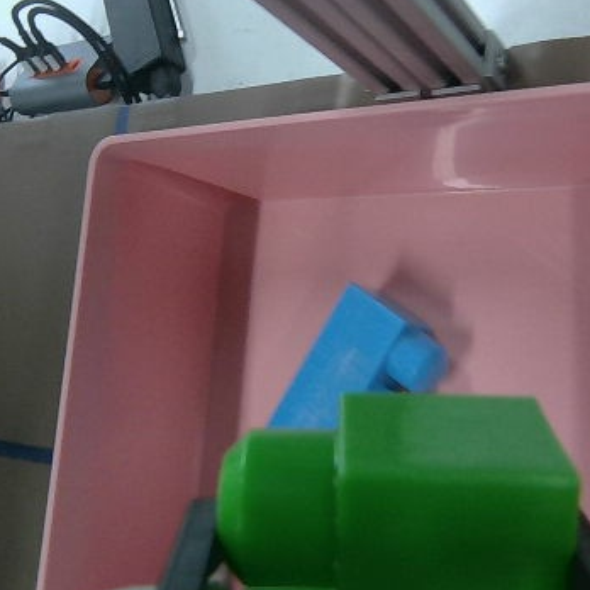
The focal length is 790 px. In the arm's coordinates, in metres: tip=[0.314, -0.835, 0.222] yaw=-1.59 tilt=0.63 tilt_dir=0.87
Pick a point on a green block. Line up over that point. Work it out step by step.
Green block: at (404, 526)
Spot straight below the gripper: (380, 536)
Error right in the picture ≈ 0.025 m
Error up in the picture ≈ 0.005 m
Picture right, in the arm's axes = (cos(yaw), sin(yaw)) = (cos(-1.59), sin(-1.59)) = (-0.019, -1.000)
Picture up, in the arm's axes = (-sin(yaw), cos(yaw)) = (1.000, -0.019)
Move = error right × picture right + error up × picture up = 0.025 × (-0.019, -1.000) + 0.005 × (1.000, -0.019) = (0.005, -0.025) m
Target = tip + move = (0.314, -0.835) + (0.005, -0.025) = (0.319, -0.860) m
Distance to move = √(0.005² + (-0.025)²) = 0.025 m
Lined up before moving (within 0.02 m)? 0.025 ≥ 0.02, so no
